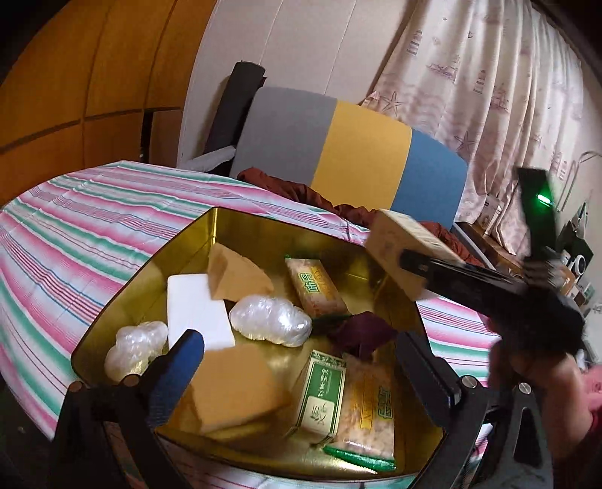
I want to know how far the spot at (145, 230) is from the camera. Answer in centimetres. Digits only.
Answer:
30.3
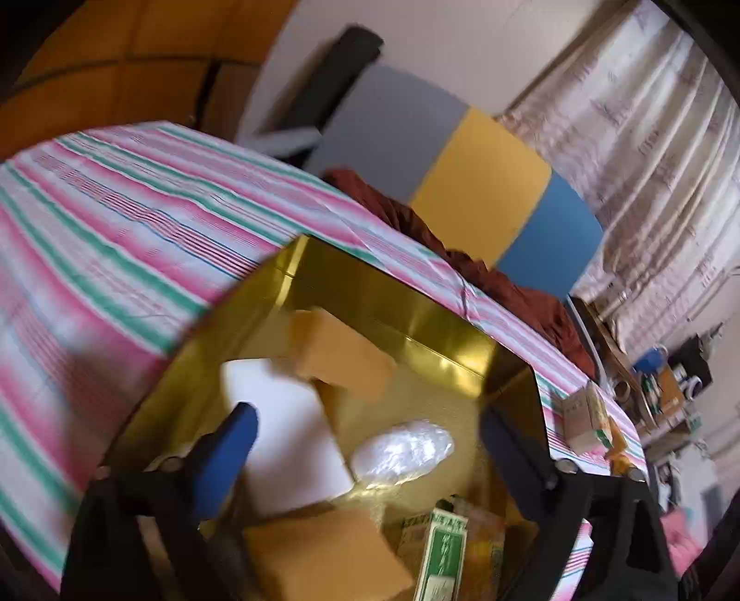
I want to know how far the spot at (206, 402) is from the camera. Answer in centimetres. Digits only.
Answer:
15.4
